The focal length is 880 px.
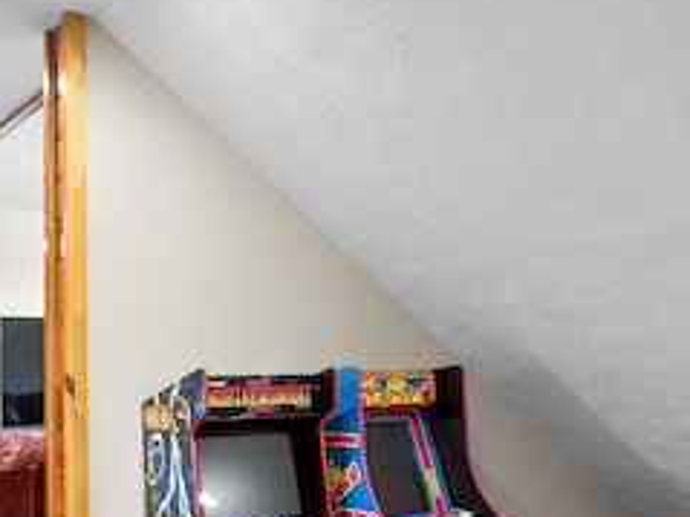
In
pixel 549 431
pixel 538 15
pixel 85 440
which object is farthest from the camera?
pixel 549 431

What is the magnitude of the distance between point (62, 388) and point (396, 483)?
1.21m

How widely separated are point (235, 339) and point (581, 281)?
122cm

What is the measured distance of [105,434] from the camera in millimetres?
2789

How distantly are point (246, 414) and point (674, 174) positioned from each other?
139 centimetres

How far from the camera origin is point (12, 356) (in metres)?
5.99

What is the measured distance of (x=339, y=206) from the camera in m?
3.30

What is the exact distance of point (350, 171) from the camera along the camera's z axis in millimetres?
3074

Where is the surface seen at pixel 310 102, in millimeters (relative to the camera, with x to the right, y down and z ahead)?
(-112, -469, 2856)

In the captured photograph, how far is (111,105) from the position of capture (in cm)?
298

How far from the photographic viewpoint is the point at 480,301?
340 cm

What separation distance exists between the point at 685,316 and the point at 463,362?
1.22m

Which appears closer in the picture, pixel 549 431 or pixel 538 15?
pixel 538 15

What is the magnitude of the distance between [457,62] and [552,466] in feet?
7.79

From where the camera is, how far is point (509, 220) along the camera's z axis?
289cm

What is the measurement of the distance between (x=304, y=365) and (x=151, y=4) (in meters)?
1.38

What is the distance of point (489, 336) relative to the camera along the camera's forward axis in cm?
361

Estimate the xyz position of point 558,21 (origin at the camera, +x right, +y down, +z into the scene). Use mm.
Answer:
(498, -539, 2195)

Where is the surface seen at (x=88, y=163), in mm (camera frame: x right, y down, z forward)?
(-826, -291, 2884)

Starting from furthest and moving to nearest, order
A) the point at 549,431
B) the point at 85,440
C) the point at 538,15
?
1. the point at 549,431
2. the point at 85,440
3. the point at 538,15

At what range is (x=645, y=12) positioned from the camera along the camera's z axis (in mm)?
2076

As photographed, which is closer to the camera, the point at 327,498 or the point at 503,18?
the point at 503,18

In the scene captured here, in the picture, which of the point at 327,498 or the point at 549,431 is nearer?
the point at 327,498
